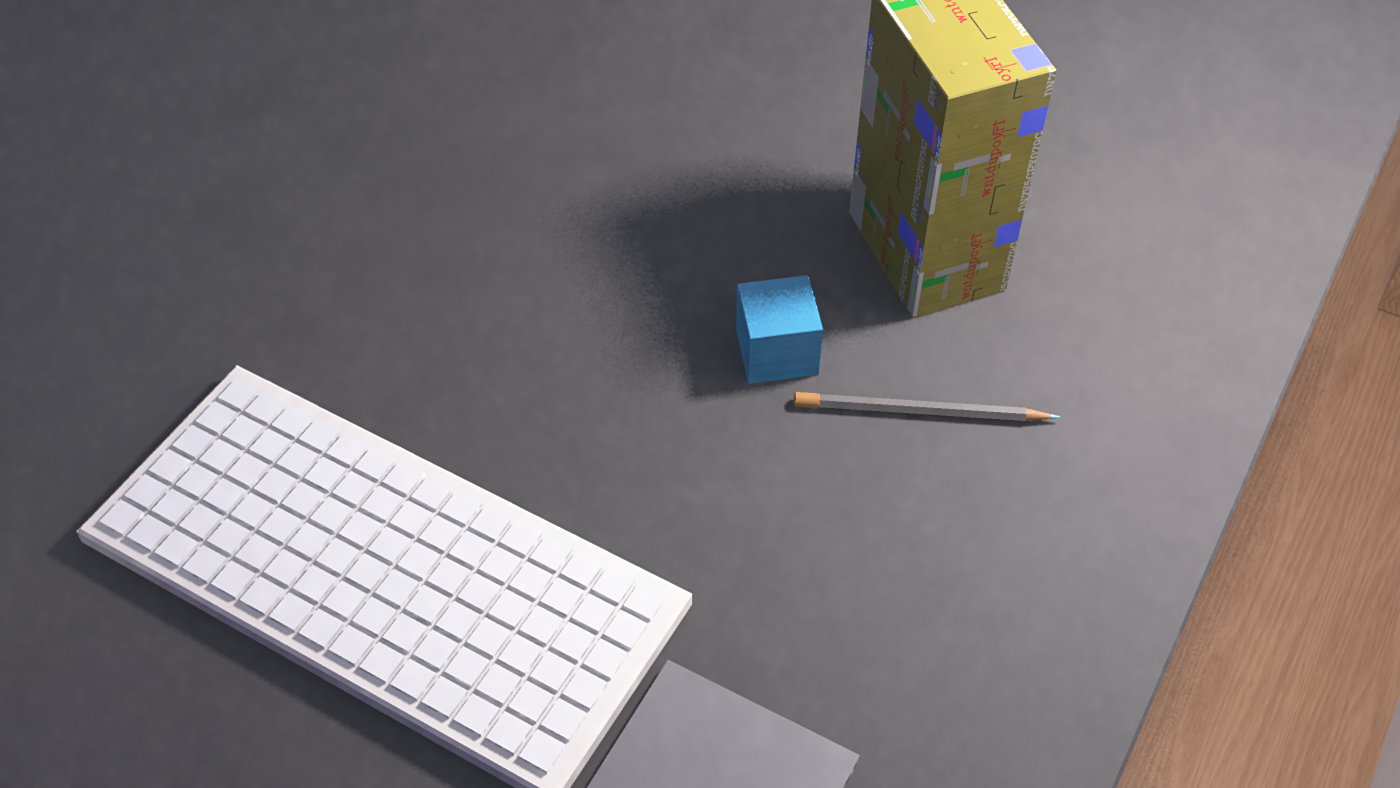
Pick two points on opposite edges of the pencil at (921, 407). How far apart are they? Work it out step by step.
True size ≈ 14.9 cm
Endpoints: (794, 399), (1059, 417)
Apparent size = √((1059 − 794)² + (417 − 399)²) = 266 px
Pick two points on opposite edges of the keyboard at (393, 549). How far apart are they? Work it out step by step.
True size ≈ 13.2 cm
Endpoints: (321, 677), (440, 468)
Apparent size = √((440 − 321)² + (677 − 468)²) = 241 px
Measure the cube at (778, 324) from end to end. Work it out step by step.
True size ≈ 5.7 cm
Endpoints: (773, 279), (785, 378)
Apparent size = √((785 − 773)² + (378 − 279)²) = 100 px
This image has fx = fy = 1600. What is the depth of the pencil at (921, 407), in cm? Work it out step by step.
Distance = focal length × true size / apparent size = 1600 × 14.9 / 266 = 89.6 cm
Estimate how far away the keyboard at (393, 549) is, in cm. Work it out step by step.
Distance = focal length × true size / apparent size = 1600 × 13.2 / 241 = 87.6 cm
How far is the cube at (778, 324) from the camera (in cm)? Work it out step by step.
Distance = focal length × true size / apparent size = 1600 × 5.7 / 100 = 91.2 cm
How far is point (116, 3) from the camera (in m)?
1.13
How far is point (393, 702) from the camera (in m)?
0.78
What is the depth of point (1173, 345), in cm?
93.9
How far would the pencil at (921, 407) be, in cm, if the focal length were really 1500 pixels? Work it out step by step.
Distance = focal length × true size / apparent size = 1500 × 14.9 / 266 = 84.0 cm
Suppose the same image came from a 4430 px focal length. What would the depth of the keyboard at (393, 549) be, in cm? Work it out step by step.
Distance = focal length × true size / apparent size = 4430 × 13.2 / 241 = 242.6 cm
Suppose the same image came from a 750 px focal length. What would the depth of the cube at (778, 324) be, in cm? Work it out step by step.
Distance = focal length × true size / apparent size = 750 × 5.7 / 100 = 42.8 cm
